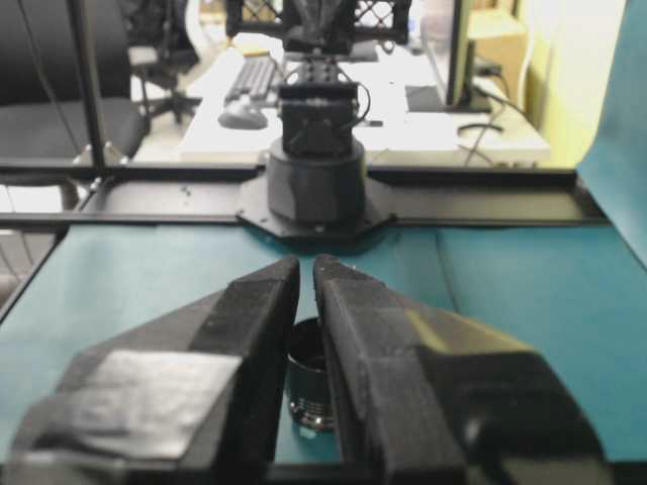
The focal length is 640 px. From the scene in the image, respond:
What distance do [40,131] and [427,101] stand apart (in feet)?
4.355

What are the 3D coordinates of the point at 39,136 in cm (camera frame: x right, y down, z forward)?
(-95.9, -43.8, 203.0)

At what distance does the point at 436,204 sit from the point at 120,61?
1.831 meters

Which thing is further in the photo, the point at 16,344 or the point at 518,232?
the point at 518,232

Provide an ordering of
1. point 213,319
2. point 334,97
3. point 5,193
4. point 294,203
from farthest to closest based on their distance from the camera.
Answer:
point 5,193 > point 294,203 > point 334,97 > point 213,319

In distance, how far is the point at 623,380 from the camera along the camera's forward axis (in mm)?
589

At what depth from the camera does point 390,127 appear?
1.316 meters

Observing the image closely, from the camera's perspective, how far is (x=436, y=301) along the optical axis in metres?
0.700

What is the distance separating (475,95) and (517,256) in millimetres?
860

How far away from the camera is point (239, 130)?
1315mm

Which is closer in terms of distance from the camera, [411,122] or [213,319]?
[213,319]

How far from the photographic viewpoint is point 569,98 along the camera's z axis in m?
1.817

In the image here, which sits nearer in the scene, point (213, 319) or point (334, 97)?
point (213, 319)

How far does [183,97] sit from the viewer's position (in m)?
3.468

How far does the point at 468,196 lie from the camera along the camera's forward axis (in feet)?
3.184

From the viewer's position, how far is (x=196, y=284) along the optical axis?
71.6 centimetres

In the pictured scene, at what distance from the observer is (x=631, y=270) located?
779 mm

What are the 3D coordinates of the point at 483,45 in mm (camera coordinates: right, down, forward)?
(459, -705, 1957)

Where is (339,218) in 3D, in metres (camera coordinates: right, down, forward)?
(0.004, -0.068, 0.816)

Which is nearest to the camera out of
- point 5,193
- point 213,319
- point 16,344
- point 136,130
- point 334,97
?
point 213,319

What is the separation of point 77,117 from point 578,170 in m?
1.755

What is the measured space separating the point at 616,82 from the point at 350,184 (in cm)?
42.1

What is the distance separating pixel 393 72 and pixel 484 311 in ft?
4.072
